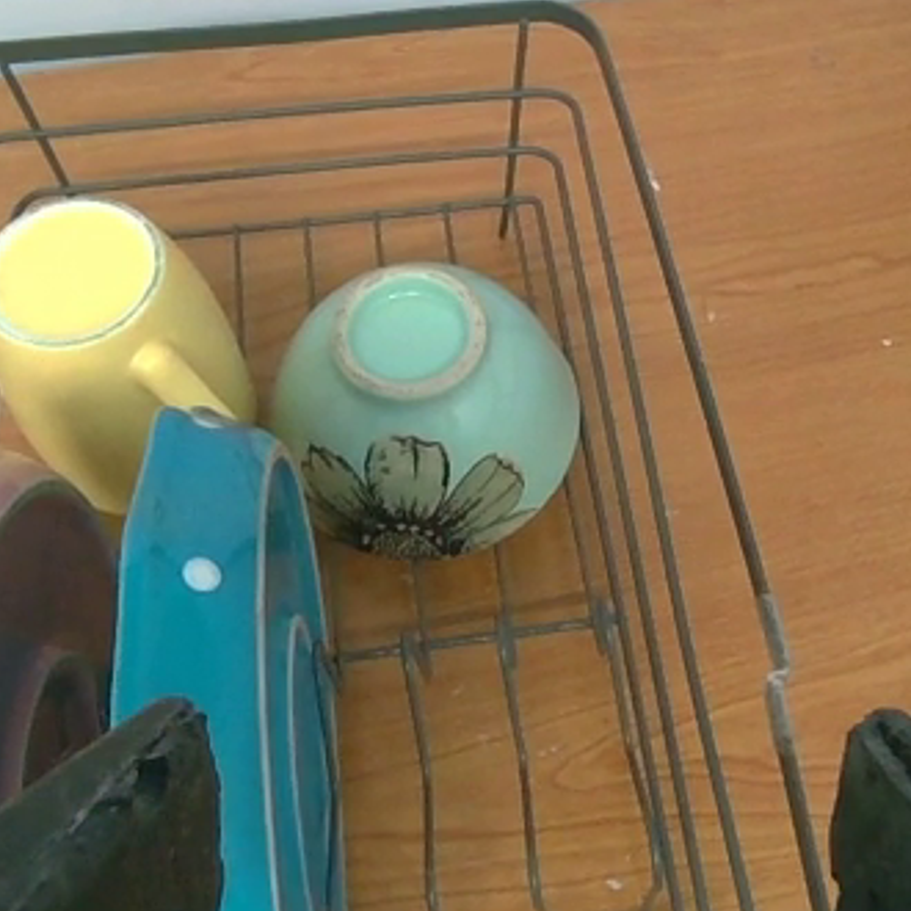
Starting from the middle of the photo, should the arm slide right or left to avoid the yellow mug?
right

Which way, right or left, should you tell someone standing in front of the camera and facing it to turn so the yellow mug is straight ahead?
right

